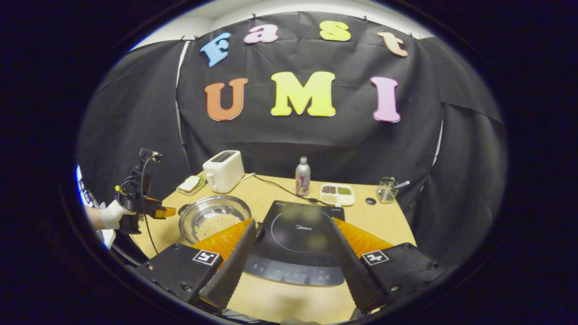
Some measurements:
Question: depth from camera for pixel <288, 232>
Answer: 15.9 in.

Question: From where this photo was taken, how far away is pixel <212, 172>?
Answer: 23.9 in.

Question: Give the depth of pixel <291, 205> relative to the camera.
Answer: 20.8 in.

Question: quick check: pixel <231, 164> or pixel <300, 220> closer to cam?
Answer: Pixel <300, 220>.

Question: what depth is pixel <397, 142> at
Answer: 26.3 in.

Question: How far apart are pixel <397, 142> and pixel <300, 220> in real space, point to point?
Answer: 28.4 in.

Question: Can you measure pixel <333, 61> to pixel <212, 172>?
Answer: 36.7 in.

